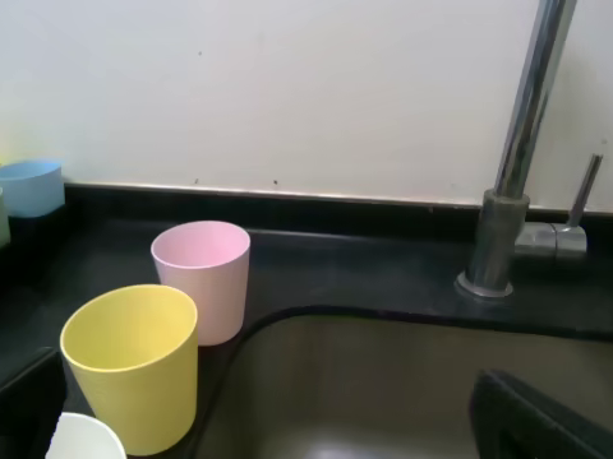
Between point (335, 242) and point (447, 357), which is further from where the shot was taken?
point (335, 242)
How far away does point (351, 339) sit from the point where this was shot? Answer in inches.
13.6 inches
Taking 33 inches as the threshold, is point (414, 109) beyond it from the camera?
no
What's the distance to point (428, 327) from the camera position? Answer in inches.
14.5 inches
What is the distance between the camera and point (575, 177)? Answer in inches.
18.2 inches
What is the Euclidean distance between point (576, 125) and point (447, 357)? Answer in inches.
10.9 inches
